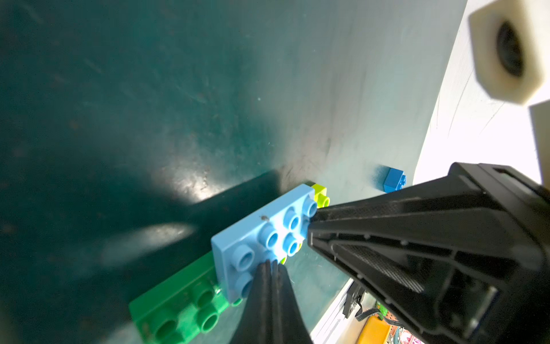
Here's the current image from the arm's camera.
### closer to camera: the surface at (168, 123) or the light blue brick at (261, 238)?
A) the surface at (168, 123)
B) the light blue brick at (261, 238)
A

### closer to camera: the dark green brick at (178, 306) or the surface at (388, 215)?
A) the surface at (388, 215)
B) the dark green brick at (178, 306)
B

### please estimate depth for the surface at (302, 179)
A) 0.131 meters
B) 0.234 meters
A

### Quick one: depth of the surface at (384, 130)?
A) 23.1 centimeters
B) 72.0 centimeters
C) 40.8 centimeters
A

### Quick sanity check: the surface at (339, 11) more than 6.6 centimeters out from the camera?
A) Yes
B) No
A

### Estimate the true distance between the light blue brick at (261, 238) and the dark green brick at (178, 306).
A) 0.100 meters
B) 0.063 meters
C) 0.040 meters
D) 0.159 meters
C

